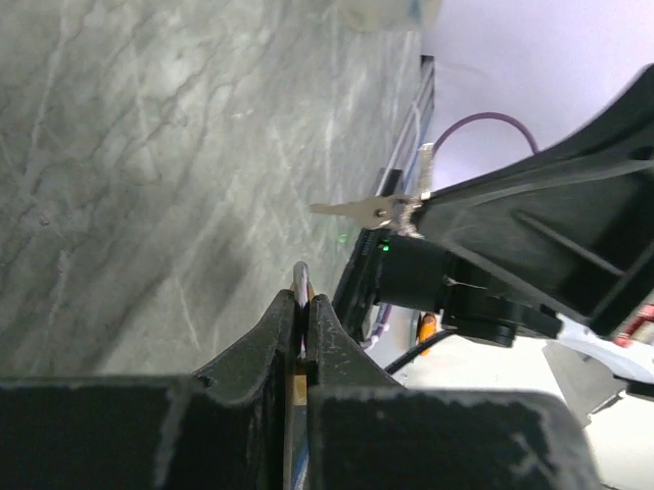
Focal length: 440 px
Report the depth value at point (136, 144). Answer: 12.6cm
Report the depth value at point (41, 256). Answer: 10.4cm
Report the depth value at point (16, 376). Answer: 10.4cm
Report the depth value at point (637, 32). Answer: 44.0cm
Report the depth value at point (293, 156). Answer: 22.5cm
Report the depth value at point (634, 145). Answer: 15.6cm
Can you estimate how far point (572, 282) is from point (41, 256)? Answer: 17.8cm
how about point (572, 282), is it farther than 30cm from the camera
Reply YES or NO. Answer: NO
